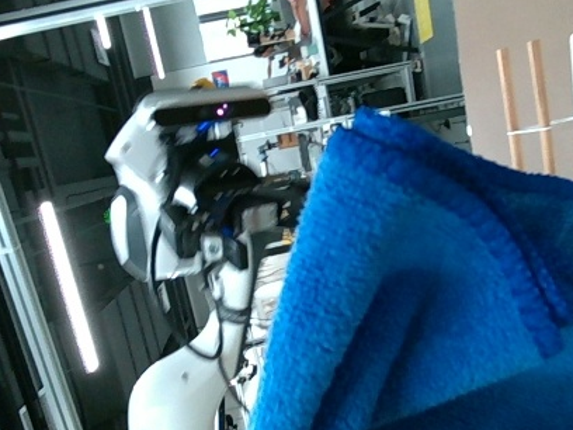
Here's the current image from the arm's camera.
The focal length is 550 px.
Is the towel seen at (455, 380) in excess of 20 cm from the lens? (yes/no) no
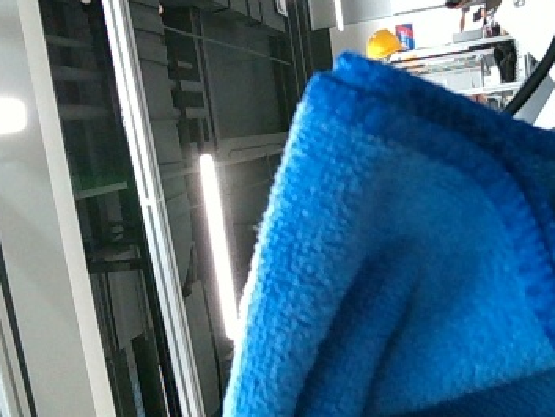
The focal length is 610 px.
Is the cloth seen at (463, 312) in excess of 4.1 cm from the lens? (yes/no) yes
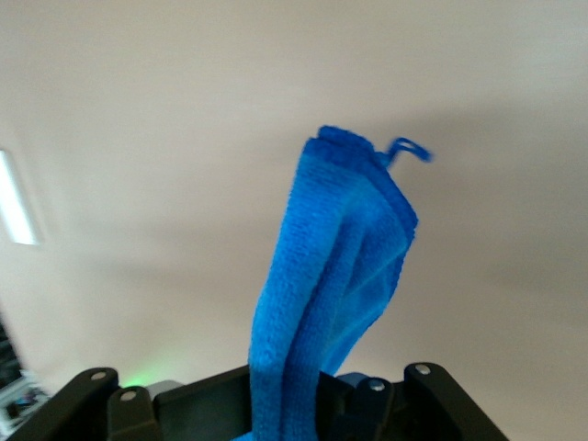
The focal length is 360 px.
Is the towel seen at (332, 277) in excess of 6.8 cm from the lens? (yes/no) yes
